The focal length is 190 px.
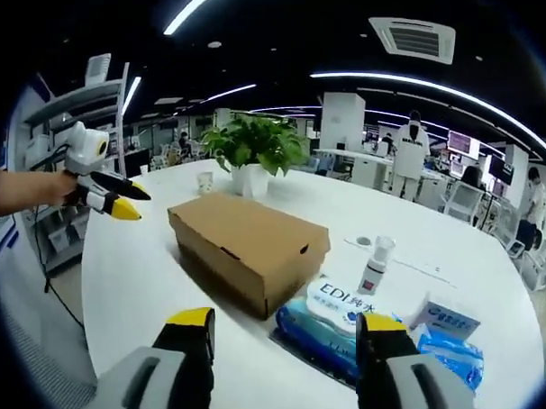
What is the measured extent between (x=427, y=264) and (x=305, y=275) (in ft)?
1.073

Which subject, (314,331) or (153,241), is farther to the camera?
(153,241)

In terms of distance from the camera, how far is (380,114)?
5156 millimetres

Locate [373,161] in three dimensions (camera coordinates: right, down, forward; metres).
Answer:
(1.600, -0.726, 2.713)

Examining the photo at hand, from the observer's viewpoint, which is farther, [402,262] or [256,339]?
[402,262]

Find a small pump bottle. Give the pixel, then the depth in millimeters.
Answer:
(376, 263), 216 millimeters

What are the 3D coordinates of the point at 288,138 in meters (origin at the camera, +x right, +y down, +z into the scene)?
(0.054, -0.238, 0.651)

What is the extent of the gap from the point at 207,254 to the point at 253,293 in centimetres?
10.3

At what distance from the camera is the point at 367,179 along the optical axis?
9.427 ft

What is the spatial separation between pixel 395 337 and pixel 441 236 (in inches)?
25.65

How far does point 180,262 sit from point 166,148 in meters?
5.965

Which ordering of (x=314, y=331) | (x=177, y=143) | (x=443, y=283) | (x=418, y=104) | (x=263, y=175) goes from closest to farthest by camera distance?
1. (x=314, y=331)
2. (x=443, y=283)
3. (x=263, y=175)
4. (x=418, y=104)
5. (x=177, y=143)

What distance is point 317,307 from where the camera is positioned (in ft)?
0.600

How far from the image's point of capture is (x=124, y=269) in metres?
0.300

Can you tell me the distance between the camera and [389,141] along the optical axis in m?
4.703

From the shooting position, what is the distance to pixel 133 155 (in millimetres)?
2023

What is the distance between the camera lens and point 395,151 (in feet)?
7.196

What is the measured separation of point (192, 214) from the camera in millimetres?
341
